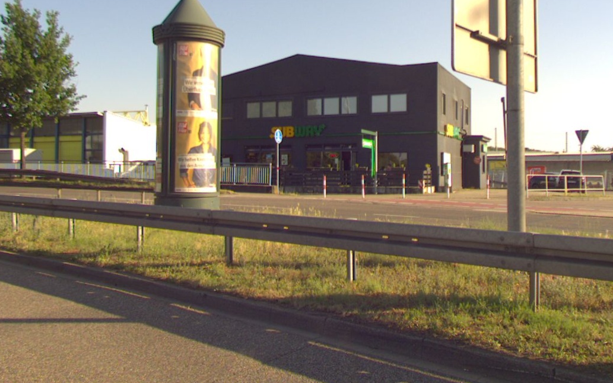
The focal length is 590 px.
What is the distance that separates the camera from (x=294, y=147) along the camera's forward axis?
123ft

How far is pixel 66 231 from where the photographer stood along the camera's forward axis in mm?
10144

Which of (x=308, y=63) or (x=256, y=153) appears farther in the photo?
(x=256, y=153)

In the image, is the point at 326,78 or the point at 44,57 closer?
the point at 44,57

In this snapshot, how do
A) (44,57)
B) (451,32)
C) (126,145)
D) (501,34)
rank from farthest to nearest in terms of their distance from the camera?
1. (126,145)
2. (44,57)
3. (501,34)
4. (451,32)

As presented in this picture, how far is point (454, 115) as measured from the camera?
3870 centimetres

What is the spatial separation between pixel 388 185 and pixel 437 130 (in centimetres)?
477

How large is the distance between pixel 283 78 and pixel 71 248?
29.6m

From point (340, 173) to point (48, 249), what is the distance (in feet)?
90.5

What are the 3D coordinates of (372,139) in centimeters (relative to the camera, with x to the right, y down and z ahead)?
(401, -303, 3527)

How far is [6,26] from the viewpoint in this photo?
32509 mm

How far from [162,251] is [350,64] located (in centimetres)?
2839

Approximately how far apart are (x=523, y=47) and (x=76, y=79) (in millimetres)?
31775

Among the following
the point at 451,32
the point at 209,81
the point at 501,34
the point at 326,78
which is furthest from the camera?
the point at 326,78

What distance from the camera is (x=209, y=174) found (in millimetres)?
13853

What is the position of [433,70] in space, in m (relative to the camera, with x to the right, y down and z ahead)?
(7.35, -6.80, 33.49)

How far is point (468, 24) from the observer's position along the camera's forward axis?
6.86 metres

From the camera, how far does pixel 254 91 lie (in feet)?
127

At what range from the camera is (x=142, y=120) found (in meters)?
55.2

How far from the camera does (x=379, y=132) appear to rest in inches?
1369

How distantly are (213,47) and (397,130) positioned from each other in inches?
864

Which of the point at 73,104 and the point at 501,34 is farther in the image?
the point at 73,104

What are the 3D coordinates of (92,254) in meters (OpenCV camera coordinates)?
(-3.20, 0.91, 9.11)
